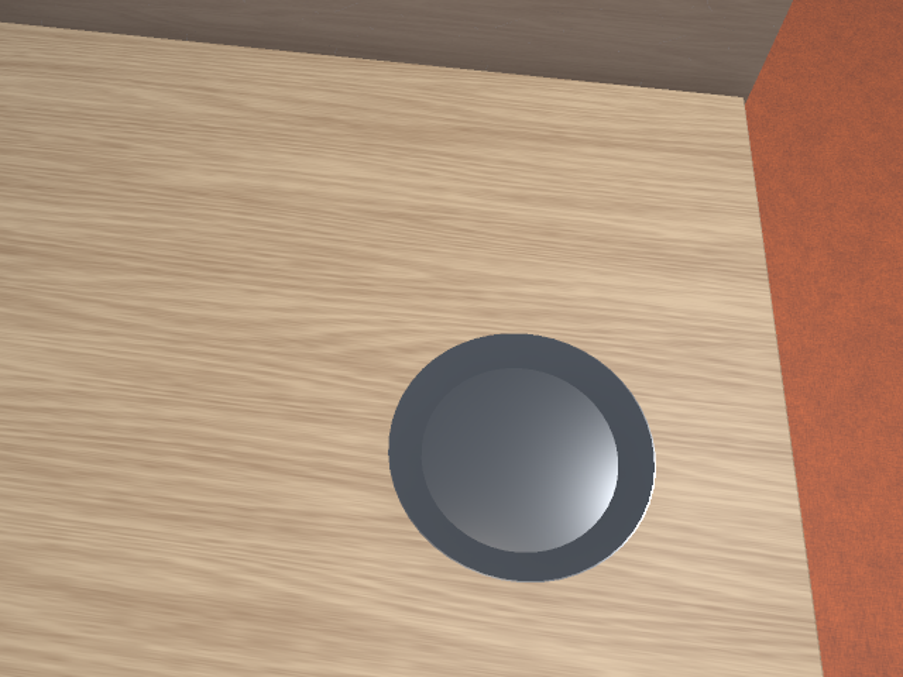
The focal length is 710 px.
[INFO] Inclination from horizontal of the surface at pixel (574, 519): 0 degrees
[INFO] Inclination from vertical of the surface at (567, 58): 0 degrees
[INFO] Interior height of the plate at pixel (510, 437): 0.017 metres
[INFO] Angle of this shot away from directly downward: 32 degrees
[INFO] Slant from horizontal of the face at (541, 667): 0 degrees
